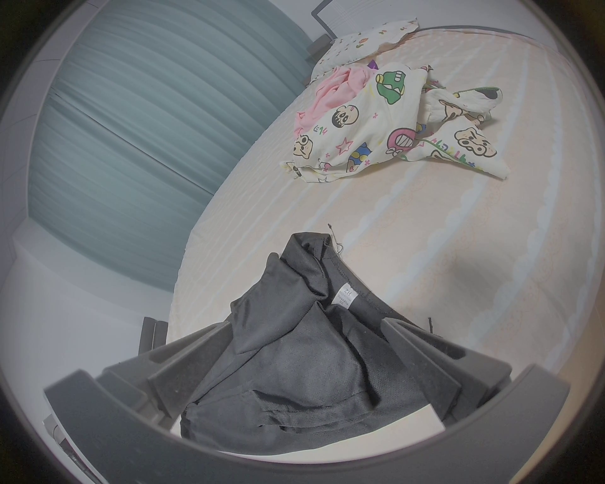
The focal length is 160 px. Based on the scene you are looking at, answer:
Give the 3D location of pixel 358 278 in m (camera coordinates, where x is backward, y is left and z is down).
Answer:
(-0.164, -0.059, 0.037)

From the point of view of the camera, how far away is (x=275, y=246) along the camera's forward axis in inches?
11.30

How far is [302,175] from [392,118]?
18.9 cm

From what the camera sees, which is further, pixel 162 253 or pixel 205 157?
pixel 162 253

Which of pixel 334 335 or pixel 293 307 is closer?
pixel 334 335

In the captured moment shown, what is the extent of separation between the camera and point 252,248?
340mm

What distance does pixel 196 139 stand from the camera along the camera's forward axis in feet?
3.56

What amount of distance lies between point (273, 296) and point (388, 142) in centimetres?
24.1

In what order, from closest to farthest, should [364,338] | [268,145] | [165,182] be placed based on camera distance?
1. [364,338]
2. [268,145]
3. [165,182]

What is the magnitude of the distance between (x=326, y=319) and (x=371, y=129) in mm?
223

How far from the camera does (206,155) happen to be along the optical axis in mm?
1202

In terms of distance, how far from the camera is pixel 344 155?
0.21m

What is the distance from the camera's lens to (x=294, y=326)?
17.5cm

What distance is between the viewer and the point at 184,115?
3.036 feet

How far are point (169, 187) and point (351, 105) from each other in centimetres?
169.6

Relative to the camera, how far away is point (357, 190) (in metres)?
0.21

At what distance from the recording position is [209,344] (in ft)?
0.21

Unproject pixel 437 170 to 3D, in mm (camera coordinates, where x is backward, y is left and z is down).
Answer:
(-145, -156, -83)

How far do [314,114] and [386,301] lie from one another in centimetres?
31.5

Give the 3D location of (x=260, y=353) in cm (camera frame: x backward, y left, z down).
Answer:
(-19.3, 5.7, 15.1)

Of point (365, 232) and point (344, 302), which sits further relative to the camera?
point (365, 232)

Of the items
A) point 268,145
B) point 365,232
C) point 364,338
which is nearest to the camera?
point 364,338

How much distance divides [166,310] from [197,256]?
1888 millimetres
